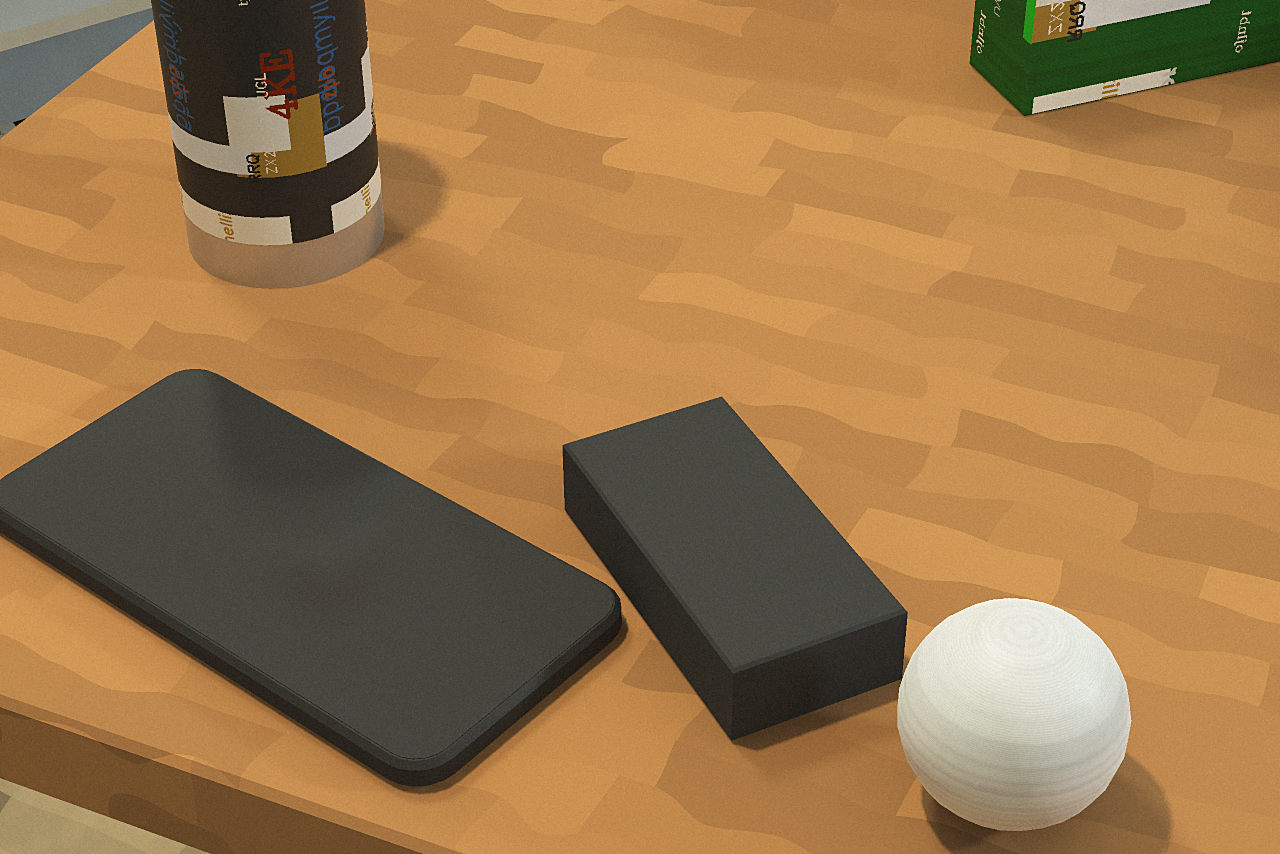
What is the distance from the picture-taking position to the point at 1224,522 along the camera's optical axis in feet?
1.88

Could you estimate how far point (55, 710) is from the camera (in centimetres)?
52.2

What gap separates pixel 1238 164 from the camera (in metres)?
0.71

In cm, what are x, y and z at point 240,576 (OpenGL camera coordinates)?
(-9.6, -3.6, -54.6)

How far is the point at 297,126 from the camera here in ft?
2.06

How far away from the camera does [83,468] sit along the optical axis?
0.58 metres

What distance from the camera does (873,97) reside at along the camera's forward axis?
74.2 centimetres

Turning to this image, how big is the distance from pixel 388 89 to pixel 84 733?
11.65 inches

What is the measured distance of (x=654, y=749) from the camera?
511mm

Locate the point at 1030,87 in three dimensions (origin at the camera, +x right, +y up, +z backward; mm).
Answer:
(124, 108, -725)

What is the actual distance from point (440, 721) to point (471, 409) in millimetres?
126

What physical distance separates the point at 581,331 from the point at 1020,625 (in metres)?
0.20

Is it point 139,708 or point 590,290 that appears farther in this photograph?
point 590,290

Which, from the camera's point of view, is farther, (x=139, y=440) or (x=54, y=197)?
(x=54, y=197)

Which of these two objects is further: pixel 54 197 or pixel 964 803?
pixel 54 197

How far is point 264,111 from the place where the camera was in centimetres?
62.1

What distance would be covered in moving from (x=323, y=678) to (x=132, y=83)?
30.6cm

